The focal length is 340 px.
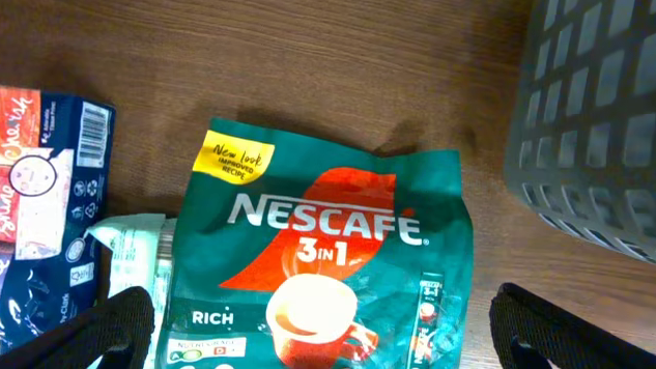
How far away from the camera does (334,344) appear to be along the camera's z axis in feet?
0.73

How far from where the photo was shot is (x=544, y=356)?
75 millimetres

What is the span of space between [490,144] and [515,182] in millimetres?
42

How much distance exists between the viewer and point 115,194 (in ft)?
0.90

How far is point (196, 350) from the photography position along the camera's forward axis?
212 mm

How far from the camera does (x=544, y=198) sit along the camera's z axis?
0.22 metres

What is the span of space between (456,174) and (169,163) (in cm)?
22.8

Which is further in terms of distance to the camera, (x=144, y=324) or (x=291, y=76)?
(x=291, y=76)

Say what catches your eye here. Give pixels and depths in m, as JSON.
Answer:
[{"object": "pale packet", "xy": [133, 256], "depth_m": 0.238}]

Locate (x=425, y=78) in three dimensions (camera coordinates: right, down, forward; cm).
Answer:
(8.2, -8.9, 28.2)

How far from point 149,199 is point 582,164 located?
0.30 meters

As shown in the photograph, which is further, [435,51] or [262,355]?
[435,51]

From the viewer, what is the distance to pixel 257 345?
0.22 meters

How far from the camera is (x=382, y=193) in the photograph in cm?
25.4

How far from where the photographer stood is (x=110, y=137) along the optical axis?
268mm

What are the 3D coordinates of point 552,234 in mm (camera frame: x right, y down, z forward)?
(194, 43, 287)

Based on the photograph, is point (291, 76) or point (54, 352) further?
point (291, 76)

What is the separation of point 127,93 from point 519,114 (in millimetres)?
315
